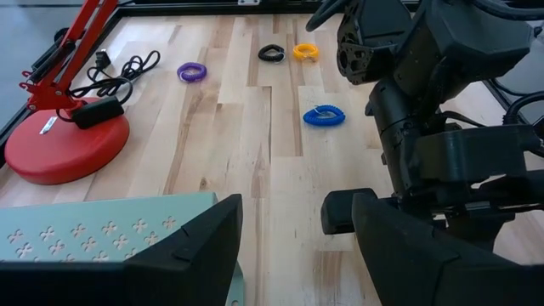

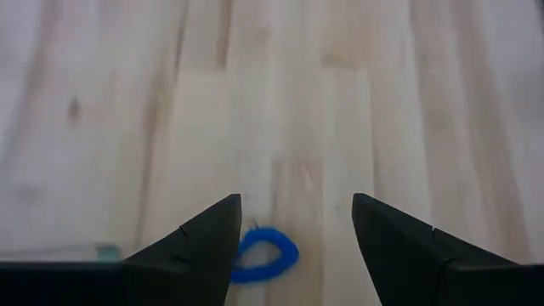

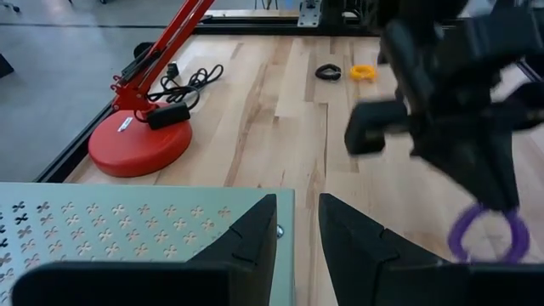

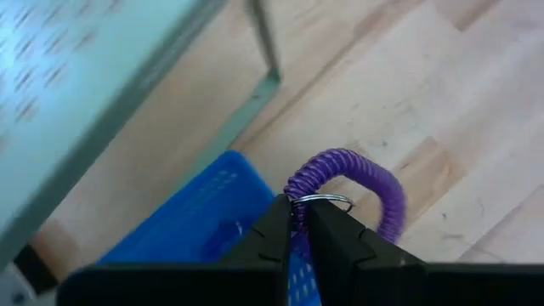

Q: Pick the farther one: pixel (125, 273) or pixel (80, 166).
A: pixel (80, 166)
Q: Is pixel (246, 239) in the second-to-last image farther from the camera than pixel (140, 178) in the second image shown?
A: no
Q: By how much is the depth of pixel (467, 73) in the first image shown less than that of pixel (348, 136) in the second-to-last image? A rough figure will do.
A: 6 cm
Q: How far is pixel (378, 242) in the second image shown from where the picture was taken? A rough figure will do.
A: 9 cm
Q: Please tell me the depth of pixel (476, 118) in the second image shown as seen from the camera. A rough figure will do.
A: 25 cm
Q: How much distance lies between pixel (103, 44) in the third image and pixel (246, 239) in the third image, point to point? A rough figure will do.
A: 370 cm
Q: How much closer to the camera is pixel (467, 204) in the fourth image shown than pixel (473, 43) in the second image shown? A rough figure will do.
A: 5 cm
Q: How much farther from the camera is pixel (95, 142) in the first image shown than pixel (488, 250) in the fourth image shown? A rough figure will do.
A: 14 cm
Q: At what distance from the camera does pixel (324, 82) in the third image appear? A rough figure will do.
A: 53 cm
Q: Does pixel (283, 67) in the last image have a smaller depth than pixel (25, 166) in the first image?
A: yes
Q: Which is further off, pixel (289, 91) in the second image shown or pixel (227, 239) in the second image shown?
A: pixel (289, 91) in the second image shown
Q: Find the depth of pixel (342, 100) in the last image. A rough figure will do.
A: 23 cm
